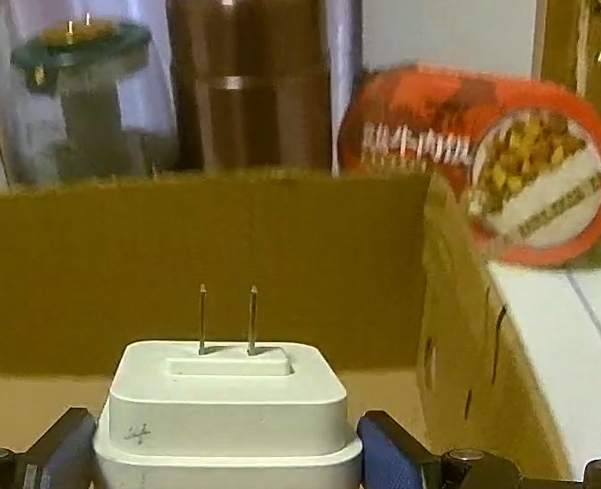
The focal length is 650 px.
Prompt: how about the cardboard box located at (x=132, y=272), is it farther than 0.8m from the camera
Return a boolean.
Response: False

Prompt: how about the charger located at (x=230, y=423), is it farther than 0.24m from the camera
Return a boolean.
Response: False

Prompt: how about the spot at pixel (x=16, y=253), is it farther than 0.2m from the camera
Return a boolean.
Response: True

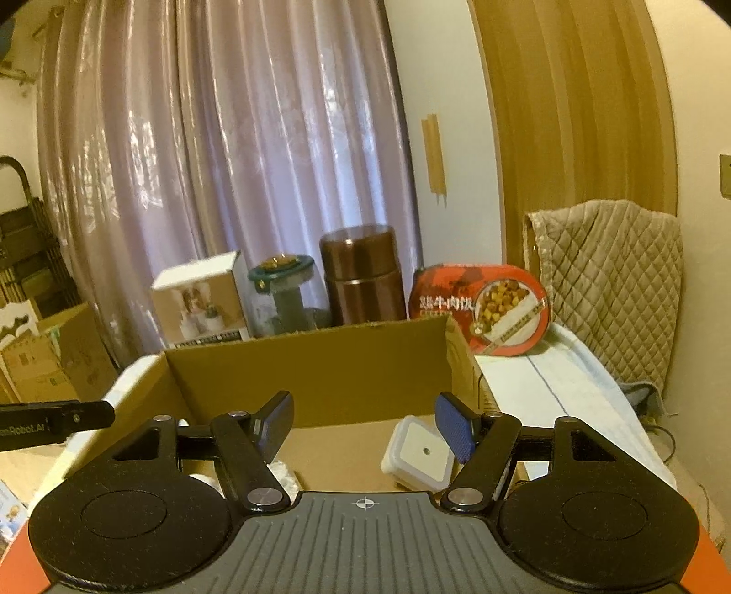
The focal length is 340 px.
Prompt: how about the spot at pixel (x=300, y=186), is it farther than 2.7m from the camera
Return a boolean.
Response: False

Prompt: how about the open cardboard box located at (x=320, y=366), is it farther than 0.2m from the camera
Return a boolean.
Response: True

Prompt: how about the spot at pixel (x=159, y=81), is it farther than 2m from the camera
Return a boolean.
Response: False

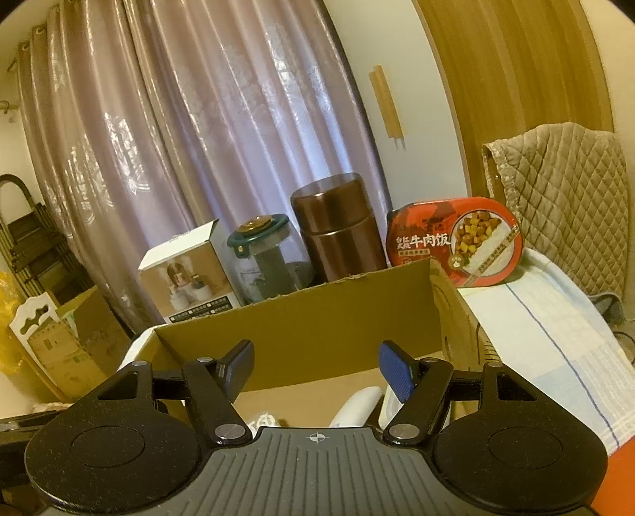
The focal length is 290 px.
Prompt: how about the open cardboard box located at (x=302, y=330), is it farther than 0.7m from the camera
Return a boolean.
Response: False

Prompt: how about the spot at pixel (x=130, y=180), is it farther than 0.8m from the camera
Return a boolean.
Response: True

Prompt: how about the spot at pixel (x=221, y=189), is it farther than 1m from the camera
Return a boolean.
Response: True

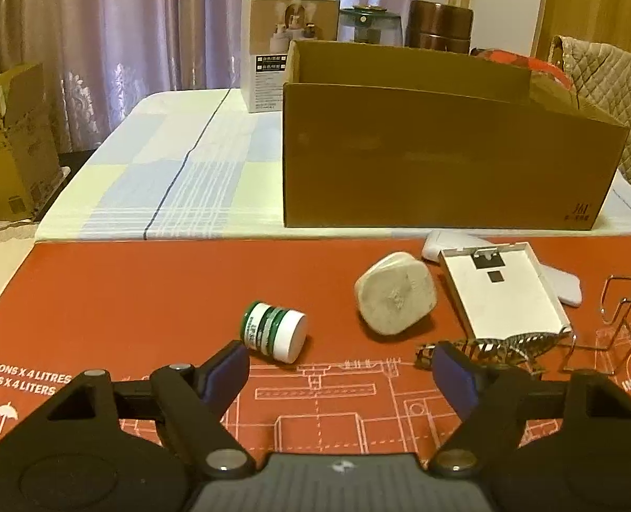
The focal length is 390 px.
Prompt: how about the white lumpy plug-like block located at (x=395, y=297), is it farther than 0.1m from the camera
Return a boolean.
Response: True

Prompt: how about the flat white case located at (x=504, y=294), is it farther than 0.55m from the camera
Return a boolean.
Response: False

Prompt: how about the red printed board located at (x=142, y=297), is it farther than 0.35m from the camera
Return a boolean.
Response: False

